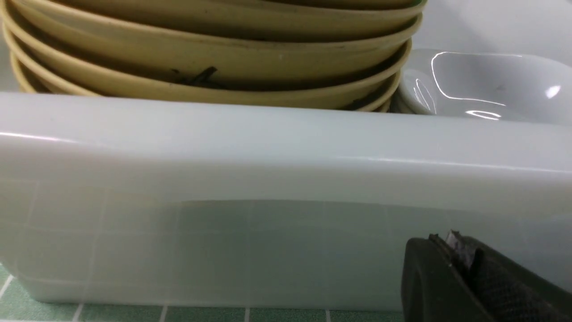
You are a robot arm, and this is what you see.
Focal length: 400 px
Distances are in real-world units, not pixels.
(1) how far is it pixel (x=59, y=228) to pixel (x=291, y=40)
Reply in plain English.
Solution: The direct distance between pixel (x=59, y=228) and pixel (x=291, y=40) works out to 11.6 centimeters.
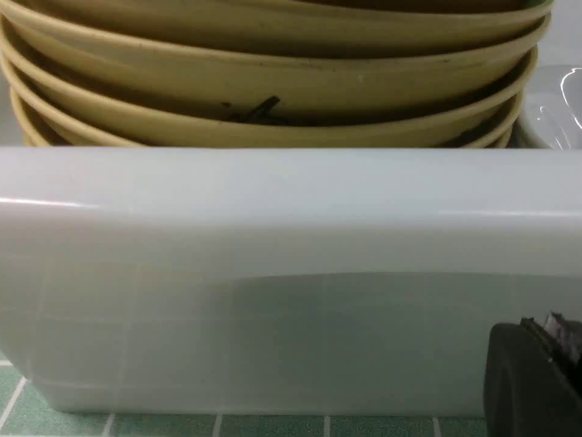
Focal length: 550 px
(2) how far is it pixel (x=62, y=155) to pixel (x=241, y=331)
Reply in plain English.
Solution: The direct distance between pixel (x=62, y=155) and pixel (x=241, y=331) works out to 7.3 centimeters.
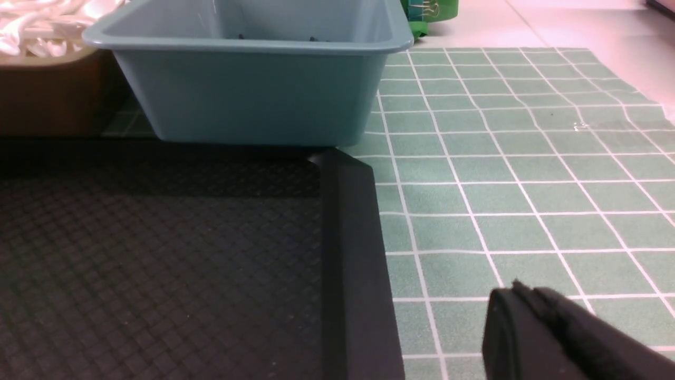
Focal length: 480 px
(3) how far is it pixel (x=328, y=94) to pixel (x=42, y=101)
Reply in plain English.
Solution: The direct distance between pixel (x=328, y=94) and pixel (x=42, y=101) works out to 21.2 centimeters.
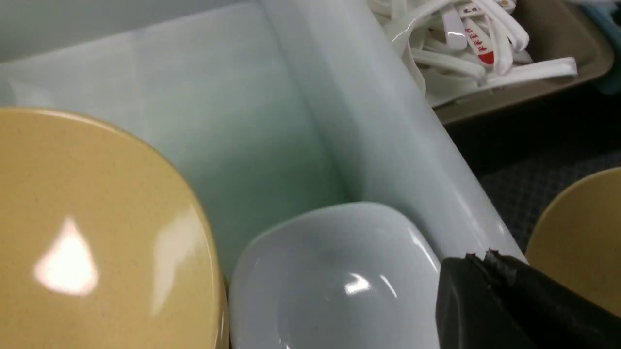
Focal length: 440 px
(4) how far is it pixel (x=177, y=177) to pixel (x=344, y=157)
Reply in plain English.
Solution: The direct distance between pixel (x=177, y=177) and pixel (x=344, y=157) works out to 20.7 centimeters.
